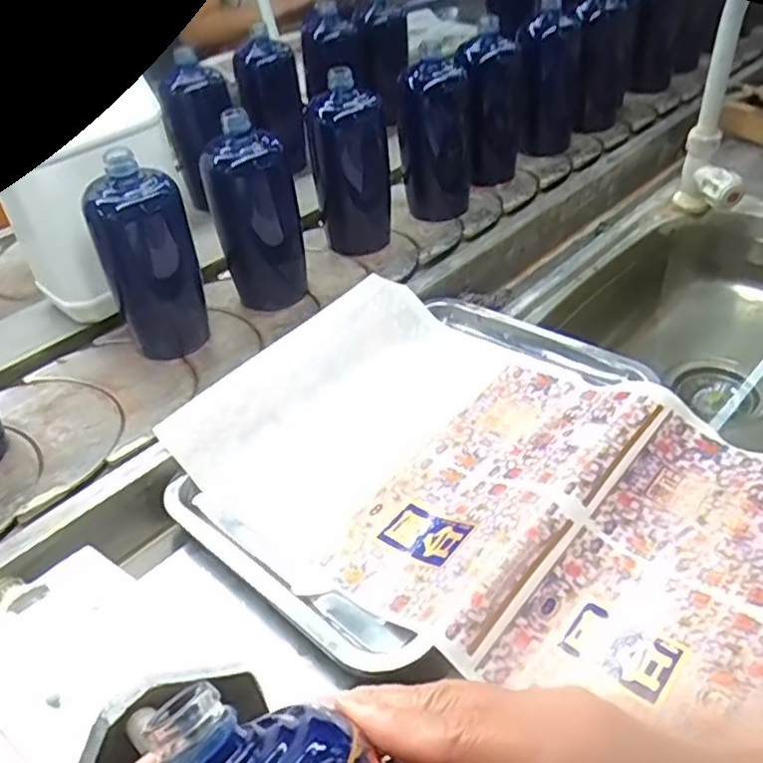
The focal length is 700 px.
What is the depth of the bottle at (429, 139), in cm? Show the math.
Opposite edges: (431, 57), (436, 222)
Actual size ≈ 19.5 cm
Size in the image = √((436 - 431)² + (222 - 57)²) = 165 px
Distance = focal length · actual size / size in the image = 700 · 19.5 / 165 = 82.7 cm
